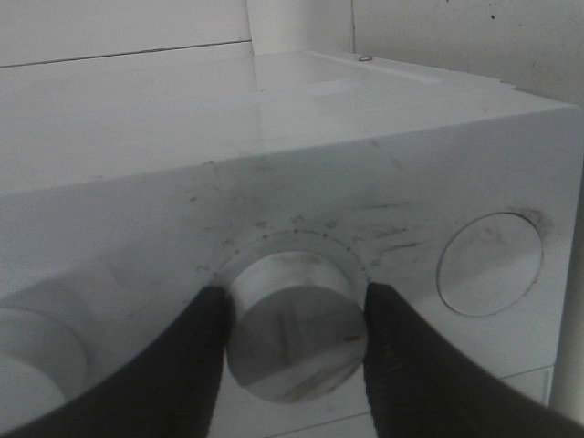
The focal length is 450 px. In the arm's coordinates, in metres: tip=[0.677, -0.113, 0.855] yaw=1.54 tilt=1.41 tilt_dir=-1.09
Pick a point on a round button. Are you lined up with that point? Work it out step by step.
Round button: pixel (491, 265)
Spot straight below the gripper: (292, 319)
Gap right in the image: about -0.010 m (measured in the arm's xy plane; from this camera angle, the point appears right of the landing spot)
Gap up in the image: about -0.004 m
Image right, in the arm's axes = (cos(yaw), sin(yaw)) = (cos(1.54), sin(1.54)) = (0.031, 1.000)
Image up, in the arm's axes = (-sin(yaw), cos(yaw)) = (-1.000, 0.031)
Move = gap right * image right + gap up * image up = -0.010 * (0.031, 1.000) + (-0.004) * (-1.000, 0.031) = (0.004, -0.010) m
Goal = tip + move = (0.677, -0.113) + (0.004, -0.010) = (0.681, -0.123) m
Distance to move = sqrt(0.004^2 + (-0.010)^2) = 0.011 m
Lined up (within 0.02 m)? 0.011 < 0.02, so yes
